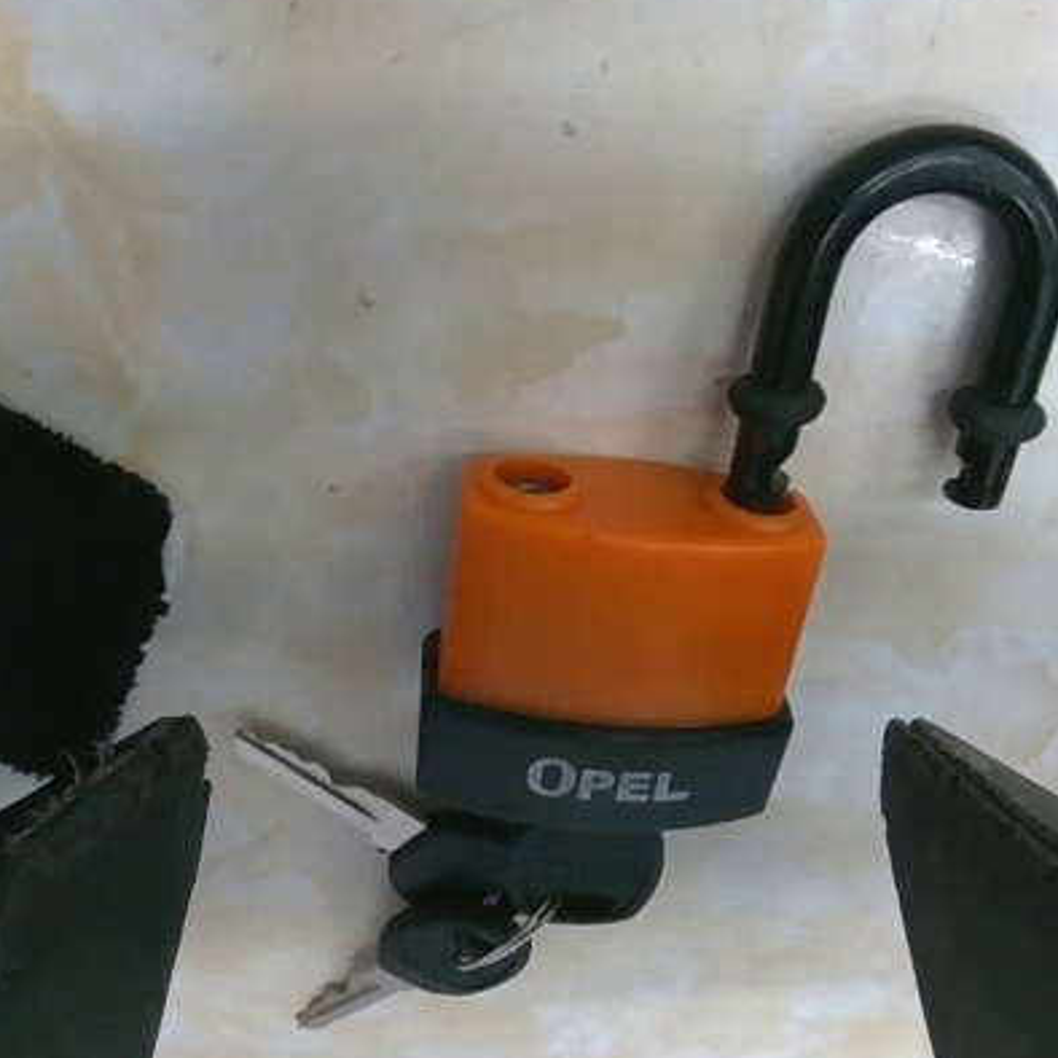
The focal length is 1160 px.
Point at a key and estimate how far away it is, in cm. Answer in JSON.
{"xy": [355, 804], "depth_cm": 17.7}
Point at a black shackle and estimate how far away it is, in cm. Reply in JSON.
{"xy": [941, 159], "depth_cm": 11.4}
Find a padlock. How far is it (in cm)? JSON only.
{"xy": [608, 656], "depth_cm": 13.7}
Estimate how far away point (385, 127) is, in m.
0.117
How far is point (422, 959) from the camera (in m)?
0.188
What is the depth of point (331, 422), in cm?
13.8
